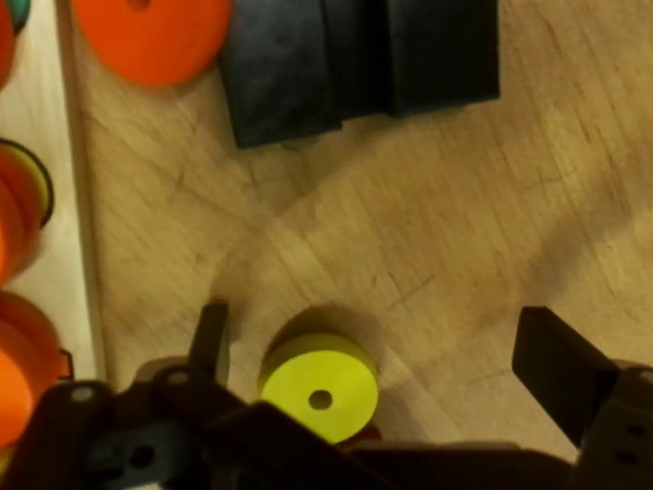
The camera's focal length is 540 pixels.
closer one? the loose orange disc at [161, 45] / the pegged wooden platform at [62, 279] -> The loose orange disc is in front.
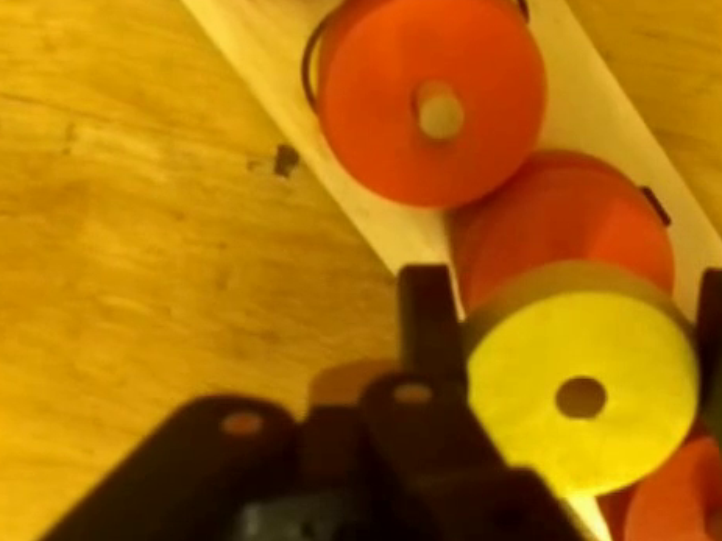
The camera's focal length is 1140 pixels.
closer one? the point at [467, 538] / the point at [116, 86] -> The point at [467, 538] is in front.
